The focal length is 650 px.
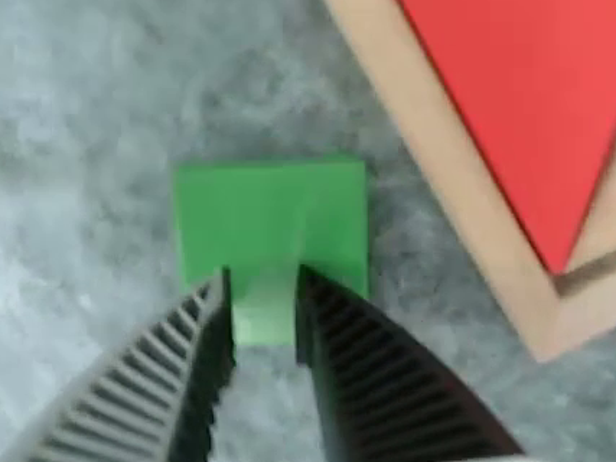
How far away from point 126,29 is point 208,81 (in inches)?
0.65

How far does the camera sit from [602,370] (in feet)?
0.423

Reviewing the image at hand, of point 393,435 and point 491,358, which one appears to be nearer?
point 393,435

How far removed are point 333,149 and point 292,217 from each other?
0.015 m

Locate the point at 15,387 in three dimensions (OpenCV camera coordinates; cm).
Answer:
(-5.9, 3.1, 13.2)

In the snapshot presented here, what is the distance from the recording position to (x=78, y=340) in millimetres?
129

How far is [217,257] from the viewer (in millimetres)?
116

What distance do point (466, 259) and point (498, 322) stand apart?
14mm

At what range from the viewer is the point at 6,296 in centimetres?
12.6

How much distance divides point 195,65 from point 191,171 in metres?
0.019

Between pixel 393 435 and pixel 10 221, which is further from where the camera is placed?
pixel 10 221

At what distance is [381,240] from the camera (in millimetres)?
122

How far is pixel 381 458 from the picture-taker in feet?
0.273

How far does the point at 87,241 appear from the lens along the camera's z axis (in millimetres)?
123

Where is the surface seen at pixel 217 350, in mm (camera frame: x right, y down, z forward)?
(-15, 20, 109)

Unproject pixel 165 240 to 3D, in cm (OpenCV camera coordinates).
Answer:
(-2.7, 0.2, 12.3)

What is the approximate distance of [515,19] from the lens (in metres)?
0.104

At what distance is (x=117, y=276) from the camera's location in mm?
125

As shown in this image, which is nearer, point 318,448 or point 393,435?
point 393,435
